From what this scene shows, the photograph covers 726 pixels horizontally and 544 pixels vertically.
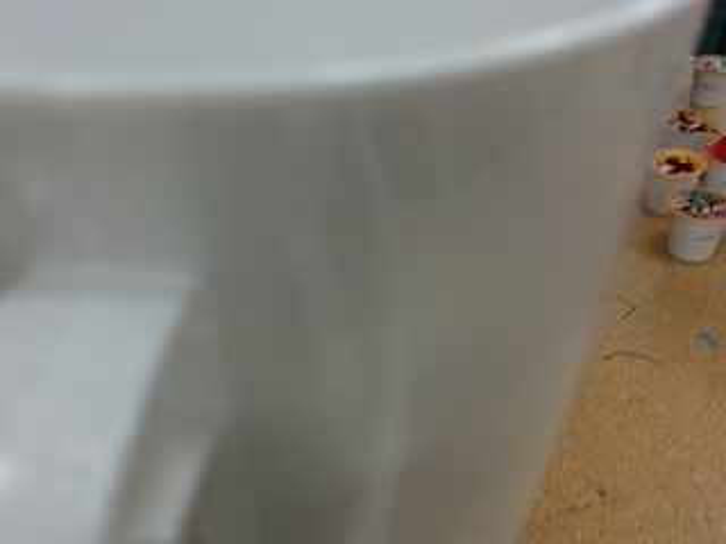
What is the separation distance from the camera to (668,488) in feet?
1.291

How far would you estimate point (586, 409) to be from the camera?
1.448ft

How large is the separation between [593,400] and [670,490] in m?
0.072

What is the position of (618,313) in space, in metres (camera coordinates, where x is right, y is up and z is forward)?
(0.178, -0.031, 0.509)

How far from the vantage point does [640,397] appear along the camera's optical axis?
446 millimetres

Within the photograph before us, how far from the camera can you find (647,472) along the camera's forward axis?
0.403 m

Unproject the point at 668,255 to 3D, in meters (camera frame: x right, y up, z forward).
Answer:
(0.235, 0.013, 0.561)

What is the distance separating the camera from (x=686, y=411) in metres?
0.435

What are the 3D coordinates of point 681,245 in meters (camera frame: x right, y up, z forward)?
(0.240, 0.020, 0.547)

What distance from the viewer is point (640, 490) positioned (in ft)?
1.293

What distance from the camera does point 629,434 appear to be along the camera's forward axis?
425mm

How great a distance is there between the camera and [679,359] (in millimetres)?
470

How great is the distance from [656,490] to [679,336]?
13.3 centimetres

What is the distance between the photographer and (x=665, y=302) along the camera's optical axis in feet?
1.693
